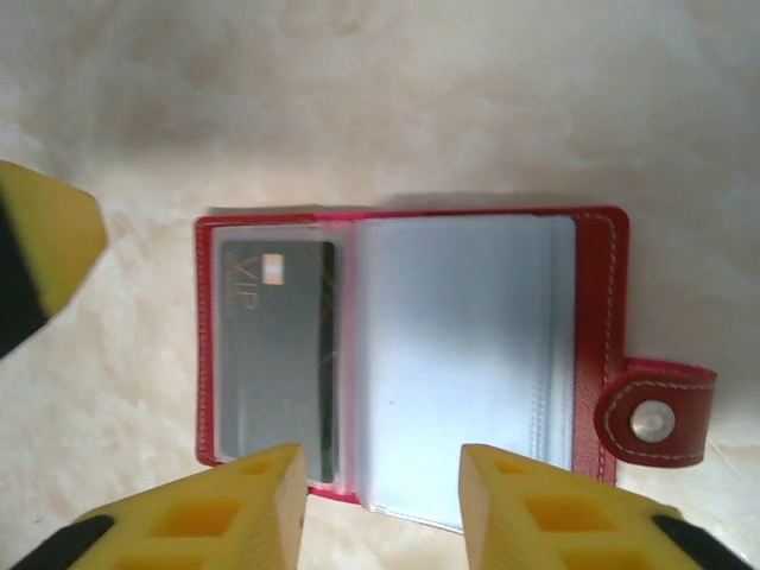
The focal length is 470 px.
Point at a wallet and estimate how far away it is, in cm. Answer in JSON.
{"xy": [375, 339], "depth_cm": 15.2}
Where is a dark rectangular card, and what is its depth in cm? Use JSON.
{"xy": [276, 285], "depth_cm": 17.1}
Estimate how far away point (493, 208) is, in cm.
14.2
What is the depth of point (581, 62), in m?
0.128
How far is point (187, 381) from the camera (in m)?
0.210
